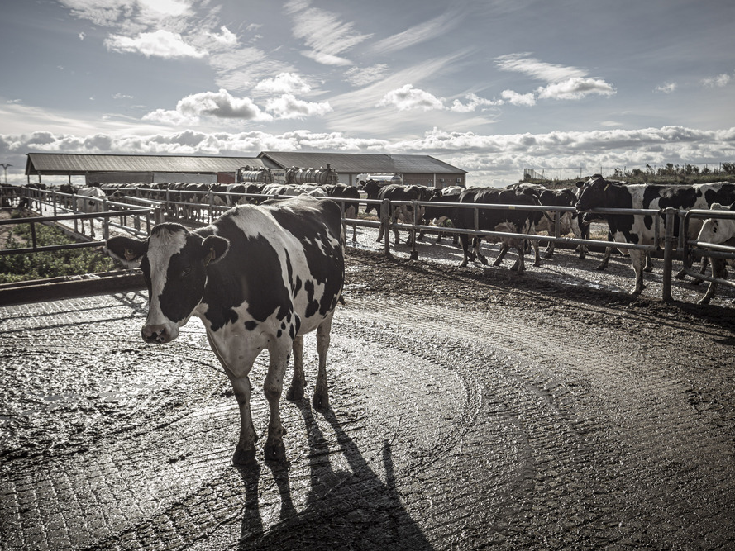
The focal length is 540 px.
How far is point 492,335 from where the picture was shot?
6.28m

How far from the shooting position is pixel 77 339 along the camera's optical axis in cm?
619

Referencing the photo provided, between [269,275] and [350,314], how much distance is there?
157 inches

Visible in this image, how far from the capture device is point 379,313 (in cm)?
750

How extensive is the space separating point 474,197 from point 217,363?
9521 mm

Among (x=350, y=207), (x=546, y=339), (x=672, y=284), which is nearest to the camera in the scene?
(x=546, y=339)

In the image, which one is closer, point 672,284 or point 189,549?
point 189,549

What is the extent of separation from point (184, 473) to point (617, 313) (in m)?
5.96

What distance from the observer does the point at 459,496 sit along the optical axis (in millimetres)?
3049

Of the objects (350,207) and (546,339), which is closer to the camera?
(546,339)

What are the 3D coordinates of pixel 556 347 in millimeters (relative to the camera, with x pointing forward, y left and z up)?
(5803, -2036, -777)

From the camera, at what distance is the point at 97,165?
6789cm

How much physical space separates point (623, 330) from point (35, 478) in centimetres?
599

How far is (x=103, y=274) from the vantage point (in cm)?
945

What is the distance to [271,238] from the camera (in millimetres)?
3732

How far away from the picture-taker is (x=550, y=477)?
3221mm

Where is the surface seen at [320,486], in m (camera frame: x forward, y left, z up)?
(3.20, 0.28, -1.26)

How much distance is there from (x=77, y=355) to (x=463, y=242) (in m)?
8.21

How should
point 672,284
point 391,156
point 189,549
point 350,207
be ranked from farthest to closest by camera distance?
point 391,156, point 350,207, point 672,284, point 189,549

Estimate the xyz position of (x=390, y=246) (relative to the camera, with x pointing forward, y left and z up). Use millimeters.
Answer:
(15755, -680, 851)

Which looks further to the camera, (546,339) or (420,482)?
(546,339)

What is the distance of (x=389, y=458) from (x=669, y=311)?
5390 mm

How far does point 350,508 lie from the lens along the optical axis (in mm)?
2970
